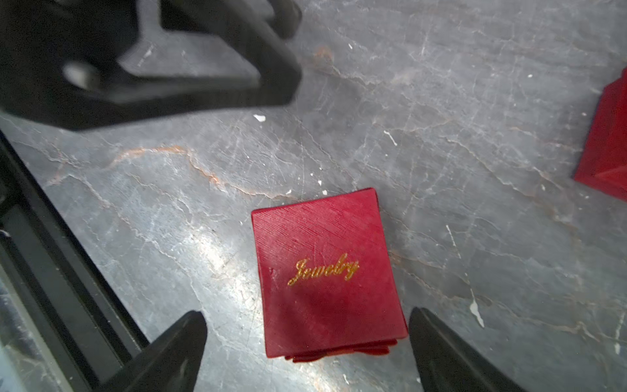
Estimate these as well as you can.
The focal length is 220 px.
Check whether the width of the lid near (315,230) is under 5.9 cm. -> Nope.
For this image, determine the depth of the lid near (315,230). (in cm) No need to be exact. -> About 14 cm.
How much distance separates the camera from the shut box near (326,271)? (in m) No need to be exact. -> About 0.14 m.
